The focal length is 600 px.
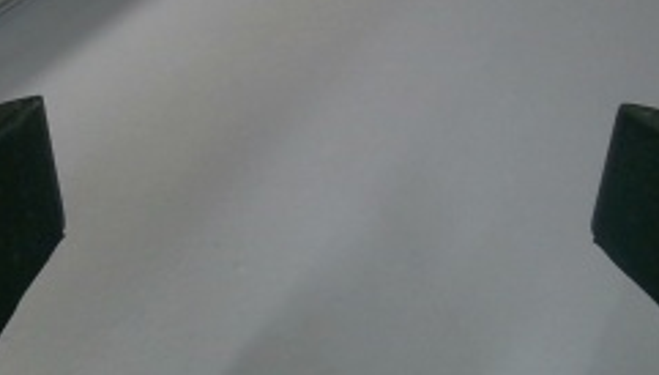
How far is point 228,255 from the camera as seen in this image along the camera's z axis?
0.170 m

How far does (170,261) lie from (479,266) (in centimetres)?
8.6

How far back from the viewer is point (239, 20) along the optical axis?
22.0 centimetres

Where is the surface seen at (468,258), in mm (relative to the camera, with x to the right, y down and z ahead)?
(38, 19, 170)

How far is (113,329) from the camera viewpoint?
6.21 inches

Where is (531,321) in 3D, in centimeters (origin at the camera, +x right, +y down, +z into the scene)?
(5.2, 3.4, 16.1)

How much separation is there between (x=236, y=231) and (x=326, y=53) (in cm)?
7.6

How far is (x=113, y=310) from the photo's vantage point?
0.526 ft

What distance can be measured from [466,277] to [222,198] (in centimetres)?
7.4

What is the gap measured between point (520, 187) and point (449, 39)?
6.4 centimetres

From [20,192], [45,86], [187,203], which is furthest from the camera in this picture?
[45,86]

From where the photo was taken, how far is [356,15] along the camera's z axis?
0.222m

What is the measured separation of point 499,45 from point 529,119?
0.033 metres

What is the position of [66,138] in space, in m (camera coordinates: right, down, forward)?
(-0.087, -0.016, 0.191)

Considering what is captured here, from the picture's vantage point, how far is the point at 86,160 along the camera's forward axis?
0.186m

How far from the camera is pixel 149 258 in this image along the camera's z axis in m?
0.169

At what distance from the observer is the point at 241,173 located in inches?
7.24

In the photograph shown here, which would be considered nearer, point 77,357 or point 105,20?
point 77,357

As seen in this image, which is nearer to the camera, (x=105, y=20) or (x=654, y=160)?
(x=654, y=160)

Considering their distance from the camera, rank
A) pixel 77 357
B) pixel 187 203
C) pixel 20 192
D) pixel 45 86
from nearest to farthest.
pixel 20 192, pixel 77 357, pixel 187 203, pixel 45 86

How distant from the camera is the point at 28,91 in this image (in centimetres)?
20.1

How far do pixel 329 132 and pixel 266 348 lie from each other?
0.235ft

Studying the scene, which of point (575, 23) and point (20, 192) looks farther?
point (575, 23)
